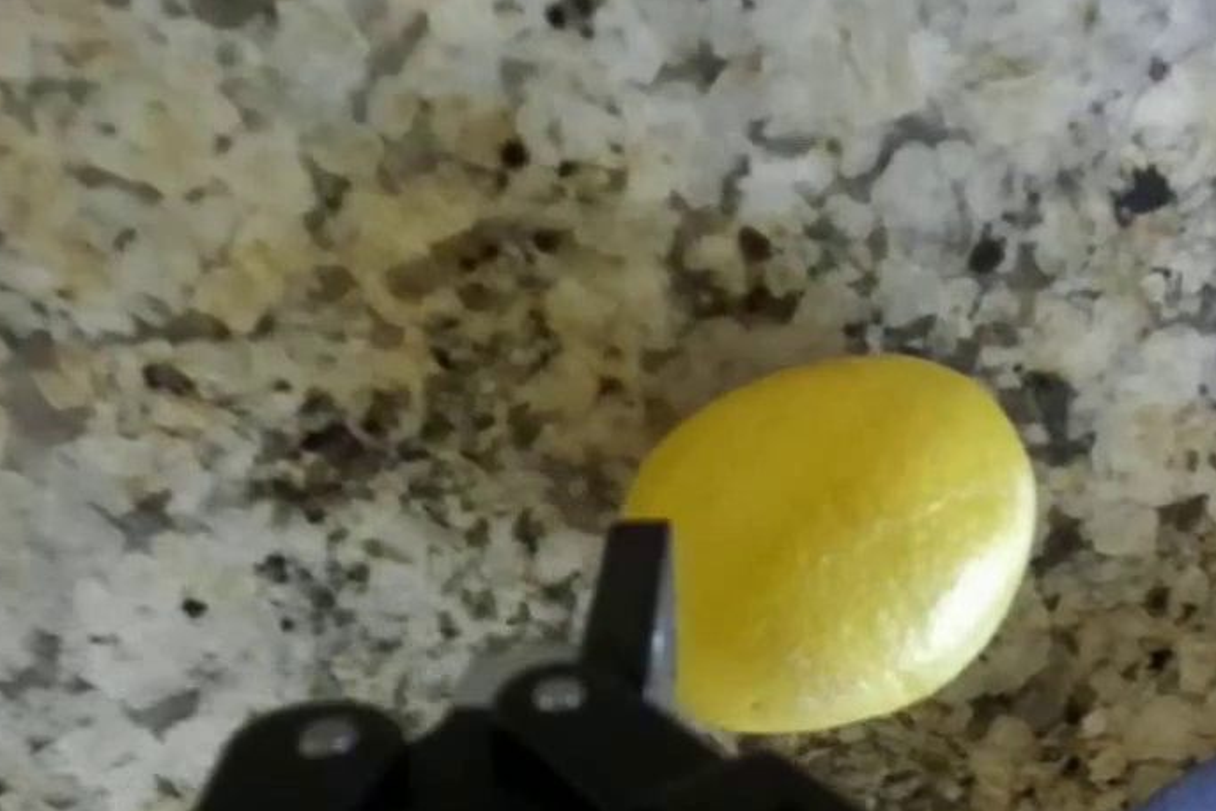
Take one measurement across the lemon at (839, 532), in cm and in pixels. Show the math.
Physical span ≈ 5.4 cm
Edge pixels: (794, 368), (889, 711)
Span in pixels = √((889 - 794)² + (711 - 368)²) = 356 px
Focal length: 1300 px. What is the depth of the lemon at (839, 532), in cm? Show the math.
Depth = focal length × physical span / span in pixels = 1300 × 5.4 / 356 = 19.7 cm
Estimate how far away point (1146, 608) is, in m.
0.263
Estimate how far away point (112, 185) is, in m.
0.193
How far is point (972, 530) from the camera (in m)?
0.191
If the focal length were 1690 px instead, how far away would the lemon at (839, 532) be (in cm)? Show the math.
Depth = focal length × physical span / span in pixels = 1690 × 5.4 / 356 = 25.6 cm
